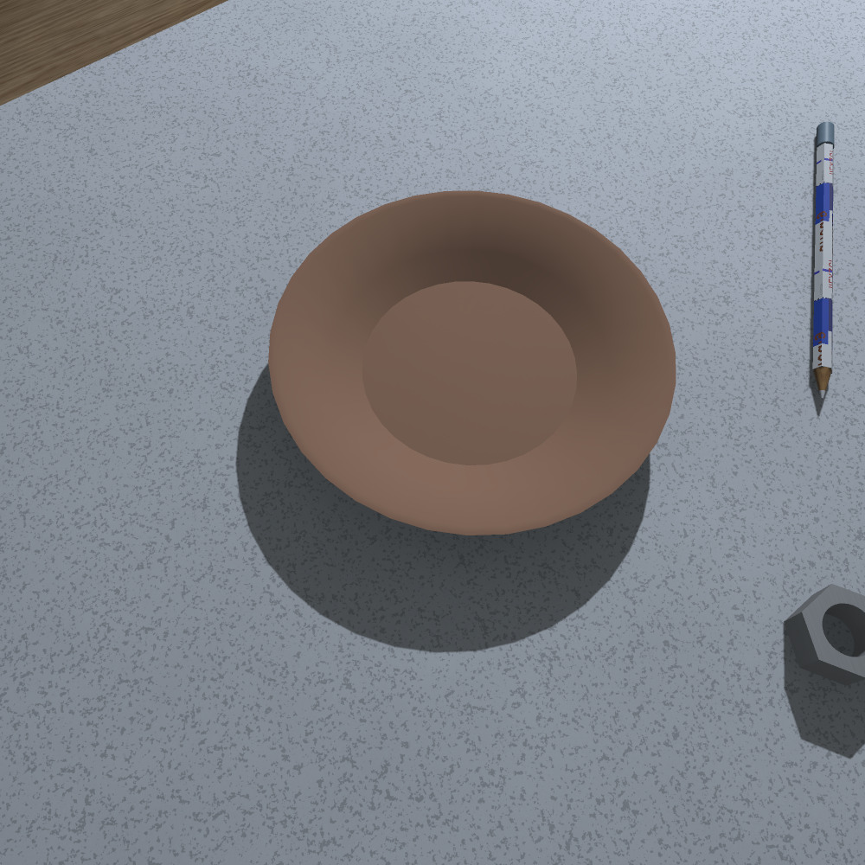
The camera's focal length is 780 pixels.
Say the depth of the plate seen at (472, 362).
29.4 centimeters
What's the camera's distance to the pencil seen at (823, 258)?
31.7 centimeters
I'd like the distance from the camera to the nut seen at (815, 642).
24.0 centimeters
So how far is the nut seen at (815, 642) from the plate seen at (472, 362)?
14.8 centimeters
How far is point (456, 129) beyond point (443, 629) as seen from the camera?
10.3 centimeters
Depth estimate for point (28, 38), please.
174.0 centimeters
